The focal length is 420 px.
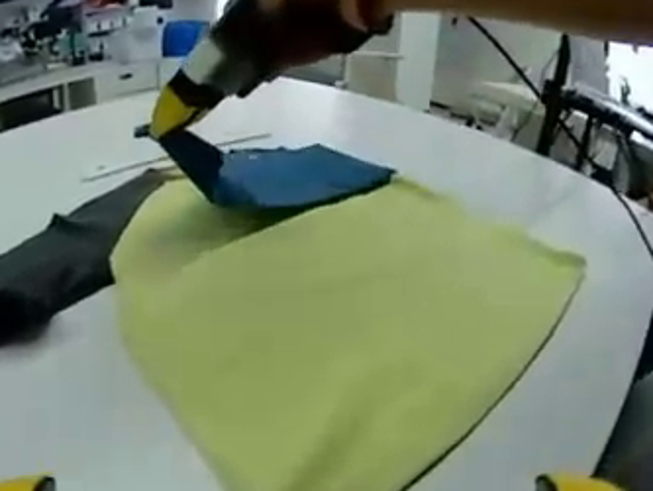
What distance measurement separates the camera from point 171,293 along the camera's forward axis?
0.909ft

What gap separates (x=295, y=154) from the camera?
54.2 centimetres

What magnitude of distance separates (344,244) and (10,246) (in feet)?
1.077

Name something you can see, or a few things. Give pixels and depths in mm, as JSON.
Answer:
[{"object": "yellow garment", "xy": [342, 338], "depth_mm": 252}, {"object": "blue sleeve", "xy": [283, 175], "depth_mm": 464}]

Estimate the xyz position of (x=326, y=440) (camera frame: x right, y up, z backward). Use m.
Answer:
(0.001, -0.095, -0.187)

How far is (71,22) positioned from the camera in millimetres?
4738

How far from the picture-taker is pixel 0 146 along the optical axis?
67.2 centimetres

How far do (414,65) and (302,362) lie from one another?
187.90 inches

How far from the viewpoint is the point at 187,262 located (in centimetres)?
31.2

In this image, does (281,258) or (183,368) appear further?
(281,258)

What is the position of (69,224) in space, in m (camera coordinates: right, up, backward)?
(-0.250, 0.029, -0.350)

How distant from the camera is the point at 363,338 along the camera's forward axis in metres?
0.254

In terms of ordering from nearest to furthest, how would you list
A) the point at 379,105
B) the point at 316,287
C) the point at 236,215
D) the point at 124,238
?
the point at 316,287 < the point at 124,238 < the point at 236,215 < the point at 379,105

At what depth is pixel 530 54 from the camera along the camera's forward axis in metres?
4.141

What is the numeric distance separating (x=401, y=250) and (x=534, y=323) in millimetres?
128

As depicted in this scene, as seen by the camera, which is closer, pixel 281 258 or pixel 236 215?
pixel 281 258

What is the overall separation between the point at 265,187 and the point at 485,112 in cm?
308.2

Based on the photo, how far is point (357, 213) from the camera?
1.338 ft
